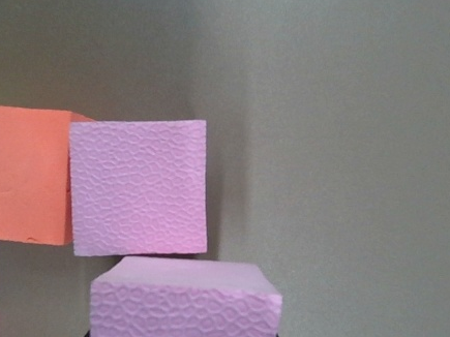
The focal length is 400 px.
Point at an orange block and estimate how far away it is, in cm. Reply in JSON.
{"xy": [2, 155], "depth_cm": 17.3}
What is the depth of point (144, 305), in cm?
11.9
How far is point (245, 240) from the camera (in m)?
0.24
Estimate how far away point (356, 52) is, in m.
0.23
